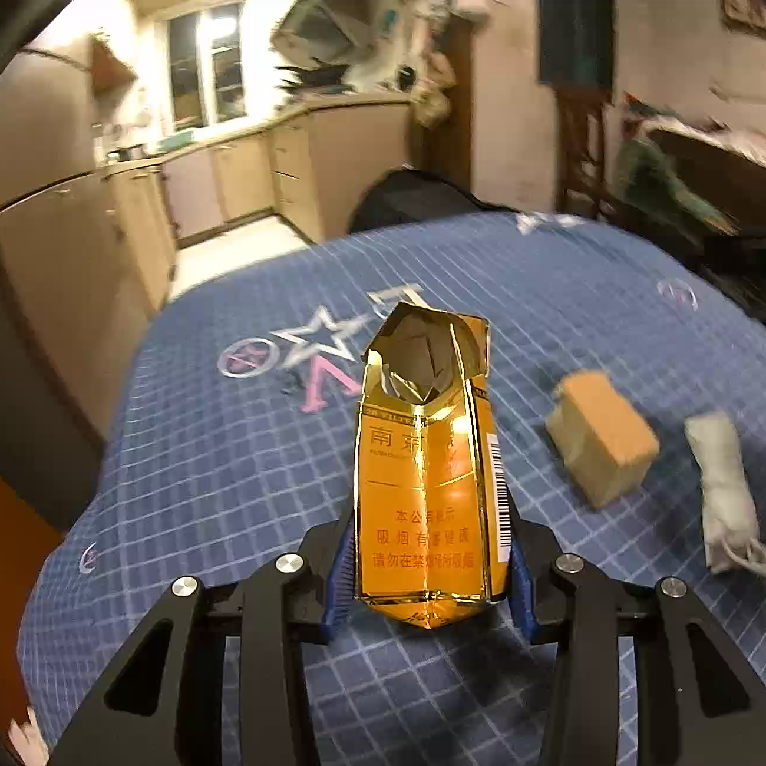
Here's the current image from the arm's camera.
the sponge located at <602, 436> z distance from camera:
12 cm
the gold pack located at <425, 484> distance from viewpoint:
10 cm
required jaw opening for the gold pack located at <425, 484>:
4 cm
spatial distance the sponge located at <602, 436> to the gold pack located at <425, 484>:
7 cm
